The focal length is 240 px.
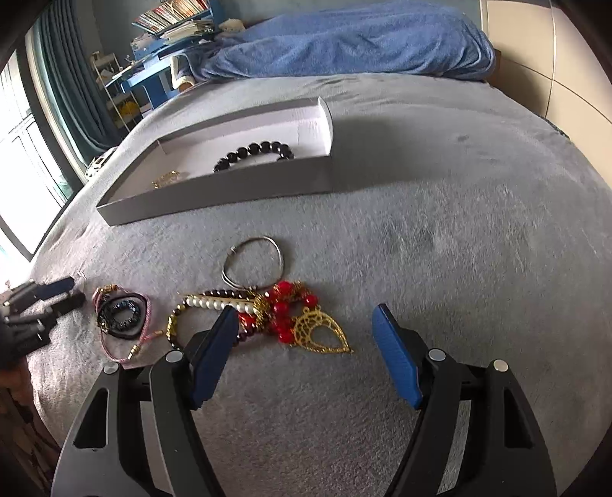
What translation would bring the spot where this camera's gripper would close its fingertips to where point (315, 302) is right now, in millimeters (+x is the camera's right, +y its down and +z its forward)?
(6, -7, 4)

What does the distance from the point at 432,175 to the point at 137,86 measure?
6.531ft

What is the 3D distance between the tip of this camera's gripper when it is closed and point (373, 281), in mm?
47

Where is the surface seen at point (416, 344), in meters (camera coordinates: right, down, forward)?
(0.044, 0.036, 0.079)

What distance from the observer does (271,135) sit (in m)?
0.293

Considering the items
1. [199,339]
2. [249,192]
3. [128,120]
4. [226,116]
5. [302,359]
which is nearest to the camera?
[199,339]

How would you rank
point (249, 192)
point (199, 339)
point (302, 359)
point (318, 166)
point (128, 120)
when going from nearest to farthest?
point (199, 339) → point (302, 359) → point (318, 166) → point (249, 192) → point (128, 120)

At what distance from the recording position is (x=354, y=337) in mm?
119

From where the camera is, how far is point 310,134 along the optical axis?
0.901 ft

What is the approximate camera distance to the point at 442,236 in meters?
0.151

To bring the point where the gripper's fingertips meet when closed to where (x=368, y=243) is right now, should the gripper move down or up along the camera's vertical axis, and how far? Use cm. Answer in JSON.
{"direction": "up", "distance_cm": 4.2}

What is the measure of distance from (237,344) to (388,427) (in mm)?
93

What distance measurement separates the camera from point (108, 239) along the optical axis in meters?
0.222

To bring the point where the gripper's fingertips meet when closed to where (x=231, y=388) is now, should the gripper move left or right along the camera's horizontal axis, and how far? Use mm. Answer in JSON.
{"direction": "left", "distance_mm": 40}

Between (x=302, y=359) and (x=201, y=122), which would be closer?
(x=302, y=359)

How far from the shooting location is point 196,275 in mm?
163

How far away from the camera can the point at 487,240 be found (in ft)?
0.461

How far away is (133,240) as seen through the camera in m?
0.206

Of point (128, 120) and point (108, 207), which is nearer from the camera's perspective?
point (108, 207)

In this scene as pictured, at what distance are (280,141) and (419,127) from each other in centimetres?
19.8

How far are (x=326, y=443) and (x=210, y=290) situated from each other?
0.120 meters

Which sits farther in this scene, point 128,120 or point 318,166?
point 128,120

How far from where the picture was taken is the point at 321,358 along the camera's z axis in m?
0.114

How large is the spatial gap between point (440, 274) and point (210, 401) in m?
0.158

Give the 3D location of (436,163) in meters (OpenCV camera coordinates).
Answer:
(0.142, -0.093, 0.209)

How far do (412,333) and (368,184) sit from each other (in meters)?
0.147

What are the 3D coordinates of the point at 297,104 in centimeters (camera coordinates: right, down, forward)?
(-0.9, -21.2, 29.4)
